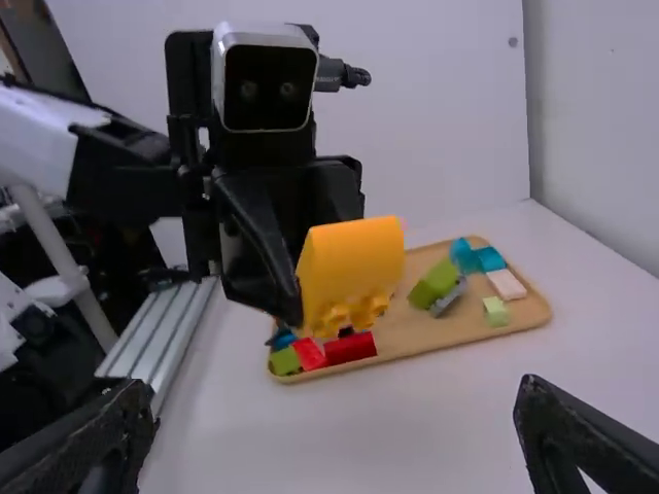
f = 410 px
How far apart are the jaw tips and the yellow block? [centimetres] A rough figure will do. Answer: Roughly 5 centimetres.
